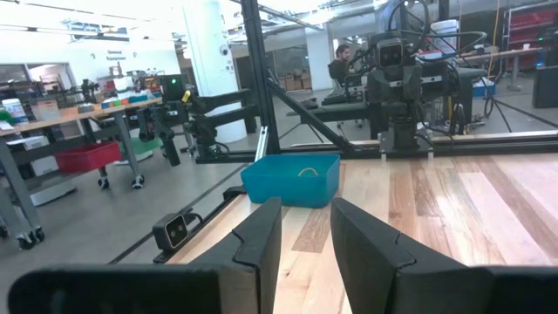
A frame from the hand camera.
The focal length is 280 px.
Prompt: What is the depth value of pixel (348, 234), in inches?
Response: 3.4 inches

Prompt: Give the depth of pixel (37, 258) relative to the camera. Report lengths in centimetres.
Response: 213.2 centimetres

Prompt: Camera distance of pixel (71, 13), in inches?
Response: 156.6 inches

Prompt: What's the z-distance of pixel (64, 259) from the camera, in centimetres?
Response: 206.3 centimetres

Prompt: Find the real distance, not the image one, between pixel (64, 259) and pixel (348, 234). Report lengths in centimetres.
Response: 265.1 centimetres

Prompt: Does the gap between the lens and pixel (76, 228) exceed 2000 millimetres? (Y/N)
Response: Y

